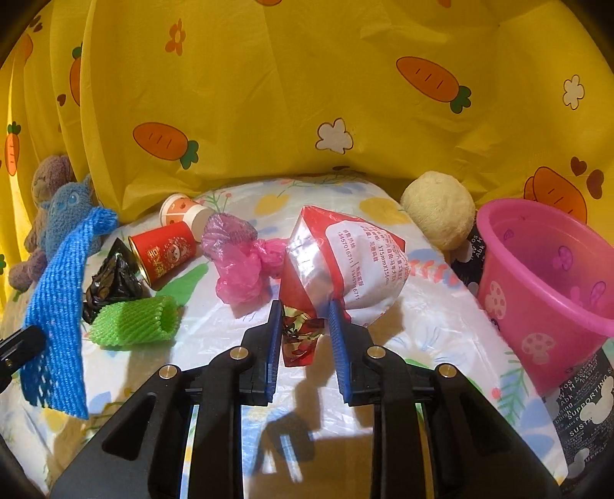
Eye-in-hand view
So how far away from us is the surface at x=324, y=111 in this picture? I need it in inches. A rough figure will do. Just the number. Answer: 12
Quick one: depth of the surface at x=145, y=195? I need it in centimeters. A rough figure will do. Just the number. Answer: 40
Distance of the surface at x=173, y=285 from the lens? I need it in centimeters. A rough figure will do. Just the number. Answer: 27
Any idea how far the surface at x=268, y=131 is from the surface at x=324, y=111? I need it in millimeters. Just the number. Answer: 96
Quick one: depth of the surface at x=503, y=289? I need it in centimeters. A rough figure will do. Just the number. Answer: 15
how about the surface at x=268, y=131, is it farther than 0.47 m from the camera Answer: No
